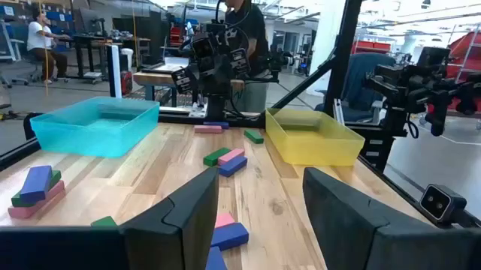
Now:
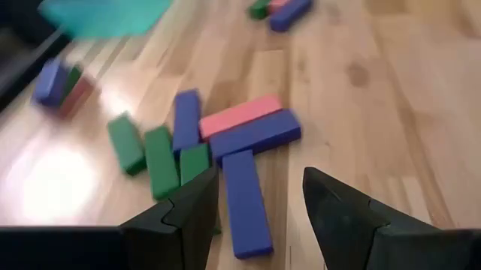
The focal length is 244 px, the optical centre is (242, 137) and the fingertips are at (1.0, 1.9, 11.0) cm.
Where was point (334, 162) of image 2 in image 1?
[269, 258]
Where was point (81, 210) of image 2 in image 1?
out of view
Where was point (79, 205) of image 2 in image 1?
out of view
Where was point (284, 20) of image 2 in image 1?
[229, 170]
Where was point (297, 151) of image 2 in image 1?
[245, 251]
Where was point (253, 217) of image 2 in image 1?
out of view
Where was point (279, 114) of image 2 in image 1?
[235, 225]
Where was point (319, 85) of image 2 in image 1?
[254, 212]
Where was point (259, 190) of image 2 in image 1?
out of view
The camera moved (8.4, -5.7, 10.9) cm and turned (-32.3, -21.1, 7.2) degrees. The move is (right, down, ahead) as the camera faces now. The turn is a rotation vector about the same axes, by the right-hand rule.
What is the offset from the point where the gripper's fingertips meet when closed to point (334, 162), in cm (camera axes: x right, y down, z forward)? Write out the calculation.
Match in image 1: (269, 258)
Lens distortion: small
Without the rotation = (269, 258) rotated by (32.3, 21.1, -7.2) degrees = (369, 105)
Shift in y = 105 − 162 = -57 px
Pixels from centre = 105 − 137 = -32 px
Depth = (focal length × move down − pixels from centre × move ahead) ÷ shift = (244 × (-5.7) − (-32) × 10.9) ÷ (-57) = (-1390.8 − (-348.8)) ÷ (-57) = -1042 ÷ (-57) = 18.3 cm
Right of the camera = (x − centre x) × depth ÷ focal length = (334 − 242) × 18.3 ÷ 244 = 6.9 cm
Down from the camera = (y − centre y) × depth ÷ focal length = (162 − 137) × 18.3 ÷ 244 = 1.9 cm
Offset = (right, down, depth) − fingertips = (6.9, 1.9, 18.3) − (1.0, 1.9, 11.0) = (5.9, 0.0, 7.3) cm
If I closed now, would that point be between the fingertips? no
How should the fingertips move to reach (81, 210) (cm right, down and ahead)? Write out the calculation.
Match in image 1: out of view, so can't triangulate
Depth by eye ≈ 21.3 cm
Right of the camera ≈ -14.2 cm
Down from the camera ≈ 6.5 cm
Offset = (right, down, depth) − fingertips = (-14.2, 6.5, 21.3) − (1.0, 1.9, 11.0) = (-15.2, 4.6, 10.3) cm
If I closed now, would that point be between the fingertips? no
